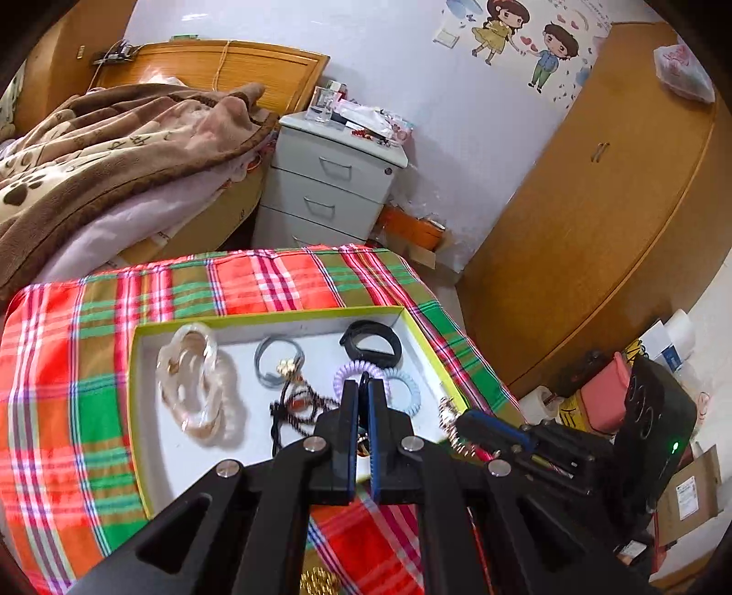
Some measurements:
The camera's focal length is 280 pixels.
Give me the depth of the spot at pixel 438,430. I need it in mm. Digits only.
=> 260
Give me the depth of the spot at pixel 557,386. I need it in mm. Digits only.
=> 811
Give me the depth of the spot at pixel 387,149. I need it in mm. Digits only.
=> 759
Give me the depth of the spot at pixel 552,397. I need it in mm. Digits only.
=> 821
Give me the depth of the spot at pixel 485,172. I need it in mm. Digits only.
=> 1118
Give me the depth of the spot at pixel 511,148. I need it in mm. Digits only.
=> 1015
